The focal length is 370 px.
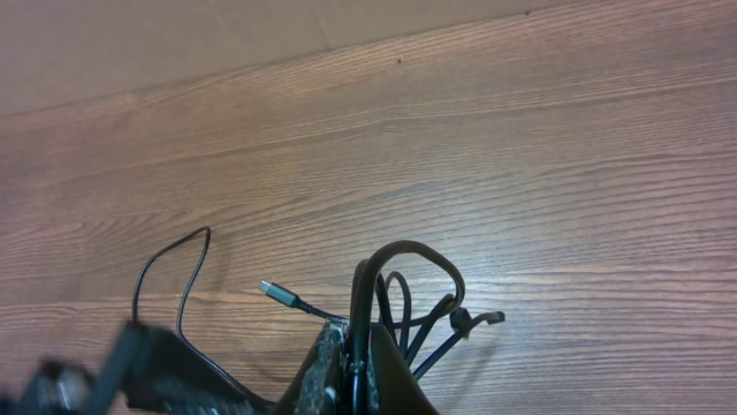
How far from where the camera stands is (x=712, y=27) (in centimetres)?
46.0

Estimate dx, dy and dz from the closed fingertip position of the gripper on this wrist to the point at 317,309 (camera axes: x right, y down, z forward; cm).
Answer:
(-5.3, 8.0, 31.7)

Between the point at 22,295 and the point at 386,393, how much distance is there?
2.341ft

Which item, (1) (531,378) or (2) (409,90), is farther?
(2) (409,90)

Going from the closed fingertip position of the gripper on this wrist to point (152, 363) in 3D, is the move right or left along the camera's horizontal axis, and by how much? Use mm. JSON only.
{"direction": "left", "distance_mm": 82}

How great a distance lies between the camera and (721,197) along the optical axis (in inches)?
15.09

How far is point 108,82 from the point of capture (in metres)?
0.659

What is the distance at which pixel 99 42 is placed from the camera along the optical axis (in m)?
0.583

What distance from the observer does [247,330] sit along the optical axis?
1.465 feet

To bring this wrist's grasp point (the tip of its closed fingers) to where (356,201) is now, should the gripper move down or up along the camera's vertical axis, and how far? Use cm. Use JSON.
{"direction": "up", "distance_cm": 4.1}

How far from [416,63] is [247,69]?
28.6 cm

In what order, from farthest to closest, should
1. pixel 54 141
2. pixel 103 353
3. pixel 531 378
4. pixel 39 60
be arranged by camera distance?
pixel 54 141 > pixel 39 60 > pixel 103 353 > pixel 531 378

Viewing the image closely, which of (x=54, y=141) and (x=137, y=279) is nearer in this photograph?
(x=137, y=279)

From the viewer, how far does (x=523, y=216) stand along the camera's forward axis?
42.4 centimetres

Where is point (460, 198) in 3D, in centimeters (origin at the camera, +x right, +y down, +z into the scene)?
(11.4, -0.8, 45.0)

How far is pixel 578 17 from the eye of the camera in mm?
511

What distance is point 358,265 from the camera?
436 millimetres

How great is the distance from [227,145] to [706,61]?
0.637 m

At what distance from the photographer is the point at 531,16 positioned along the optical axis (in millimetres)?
532

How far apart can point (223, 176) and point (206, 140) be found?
0.083 m

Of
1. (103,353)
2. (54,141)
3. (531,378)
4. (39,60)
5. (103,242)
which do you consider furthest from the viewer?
(54,141)

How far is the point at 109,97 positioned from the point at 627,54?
0.834 metres

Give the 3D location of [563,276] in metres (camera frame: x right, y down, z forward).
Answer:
(0.208, 0.074, 0.389)

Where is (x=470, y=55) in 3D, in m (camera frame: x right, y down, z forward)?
(0.150, -0.213, 0.529)

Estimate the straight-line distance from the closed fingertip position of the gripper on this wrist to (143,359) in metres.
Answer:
0.100

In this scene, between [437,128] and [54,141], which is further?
[54,141]

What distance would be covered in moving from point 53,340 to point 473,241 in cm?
57.3
